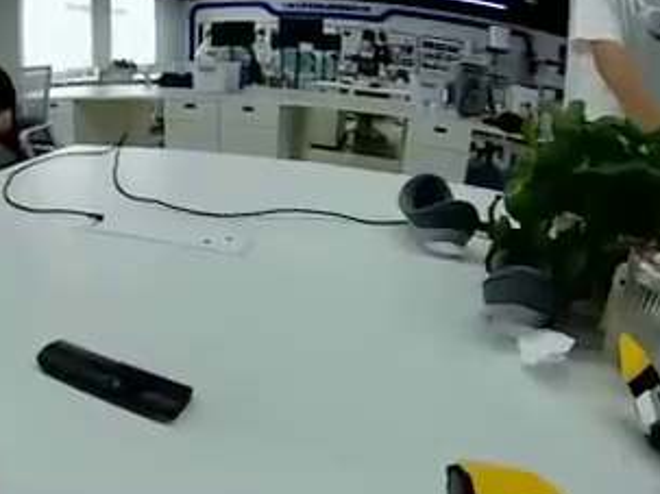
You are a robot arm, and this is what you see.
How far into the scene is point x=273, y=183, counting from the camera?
0.97 m
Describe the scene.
A large white table fills most of the view, with a black object, dark cables, grey and white items and a leafy green plant on it. Parts of a yellow and black gripper show at the lower right. Behind the table are white cabinets and counters with equipment, and people are partly visible at the left and right edges.
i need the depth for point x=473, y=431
0.36 m
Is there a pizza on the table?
No, there isn't.
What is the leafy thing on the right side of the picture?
It is a green plant.
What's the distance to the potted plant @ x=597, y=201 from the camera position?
0.47 m
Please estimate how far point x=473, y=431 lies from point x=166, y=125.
2.96 m
